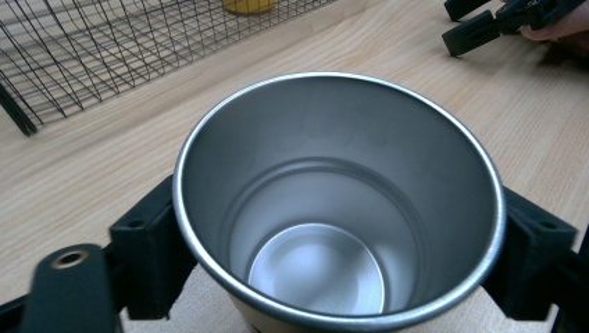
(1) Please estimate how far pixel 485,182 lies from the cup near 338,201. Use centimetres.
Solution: About 5.6 centimetres, straight-line.
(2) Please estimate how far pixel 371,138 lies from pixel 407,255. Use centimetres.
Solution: About 4.0 centimetres, straight-line.
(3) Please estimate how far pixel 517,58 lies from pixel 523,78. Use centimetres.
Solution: About 3.5 centimetres, straight-line.
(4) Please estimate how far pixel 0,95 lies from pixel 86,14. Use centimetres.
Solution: About 19.6 centimetres, straight-line.
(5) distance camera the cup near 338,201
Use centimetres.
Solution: It's about 11.7 centimetres away.
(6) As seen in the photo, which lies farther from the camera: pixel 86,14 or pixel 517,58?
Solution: Pixel 86,14.
